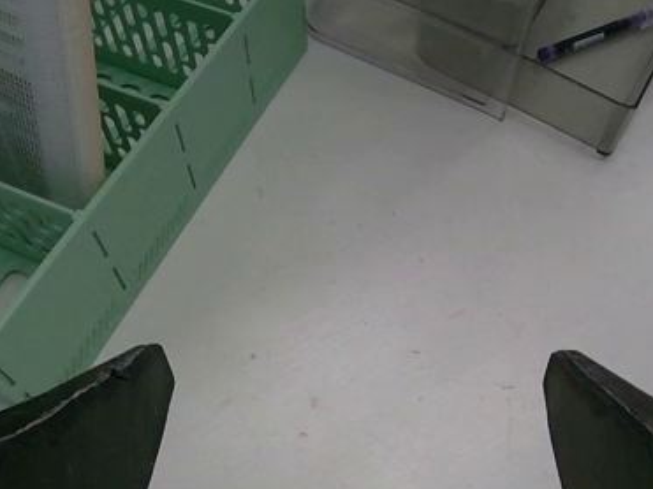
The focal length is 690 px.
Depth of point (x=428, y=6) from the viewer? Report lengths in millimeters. Point (x=428, y=6) sits about 457mm away.
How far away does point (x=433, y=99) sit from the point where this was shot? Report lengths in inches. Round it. It's roughly 20in from the lens.
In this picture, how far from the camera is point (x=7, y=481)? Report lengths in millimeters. That's 89mm.
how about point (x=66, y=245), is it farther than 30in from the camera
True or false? false
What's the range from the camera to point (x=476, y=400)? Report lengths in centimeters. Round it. Roughly 38cm from the viewpoint.
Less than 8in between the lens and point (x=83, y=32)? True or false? false
